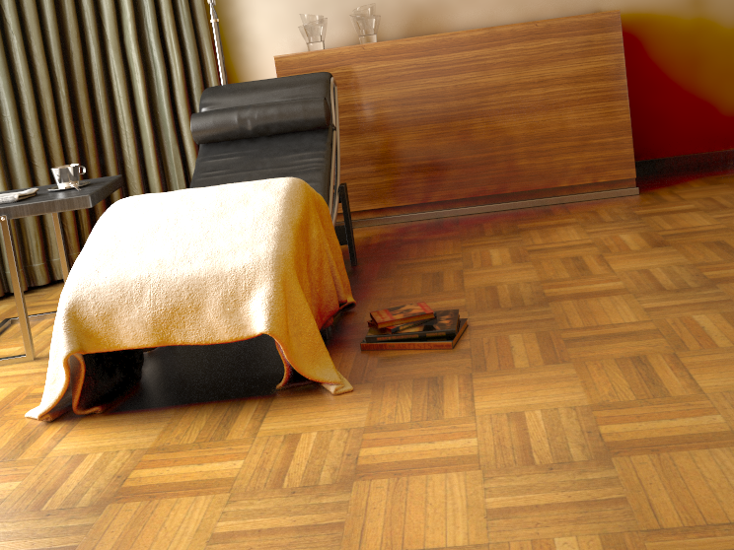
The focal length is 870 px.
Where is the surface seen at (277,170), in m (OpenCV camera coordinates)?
(-0.35, -0.41, 3.42)

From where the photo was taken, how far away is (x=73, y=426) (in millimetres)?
2359

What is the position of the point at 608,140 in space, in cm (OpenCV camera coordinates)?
(116, -64, 413)

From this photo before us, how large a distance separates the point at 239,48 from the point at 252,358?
2.44 meters

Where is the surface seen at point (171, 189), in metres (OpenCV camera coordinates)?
(-0.99, -0.43, 4.40)

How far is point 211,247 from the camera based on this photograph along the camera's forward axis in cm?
235

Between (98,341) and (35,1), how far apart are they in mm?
2208

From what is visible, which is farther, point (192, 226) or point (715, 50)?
point (715, 50)

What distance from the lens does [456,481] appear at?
1.79 metres

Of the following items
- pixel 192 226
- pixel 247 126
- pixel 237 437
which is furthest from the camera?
pixel 247 126

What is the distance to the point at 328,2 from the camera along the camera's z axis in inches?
177

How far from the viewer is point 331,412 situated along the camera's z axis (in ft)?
7.24

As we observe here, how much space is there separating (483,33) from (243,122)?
131 centimetres

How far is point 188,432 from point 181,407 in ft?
0.58

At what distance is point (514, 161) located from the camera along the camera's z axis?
4.20m

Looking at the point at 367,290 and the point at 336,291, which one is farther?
the point at 367,290

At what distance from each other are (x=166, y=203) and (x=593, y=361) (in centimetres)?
129

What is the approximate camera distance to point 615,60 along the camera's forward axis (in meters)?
4.03

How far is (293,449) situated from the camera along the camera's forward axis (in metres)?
2.03

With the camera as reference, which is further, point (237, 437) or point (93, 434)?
point (93, 434)

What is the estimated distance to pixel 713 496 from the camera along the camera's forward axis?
161 centimetres

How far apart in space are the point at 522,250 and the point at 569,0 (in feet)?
5.49

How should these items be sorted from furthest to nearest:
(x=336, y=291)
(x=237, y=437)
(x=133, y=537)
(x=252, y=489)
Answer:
(x=336, y=291)
(x=237, y=437)
(x=252, y=489)
(x=133, y=537)
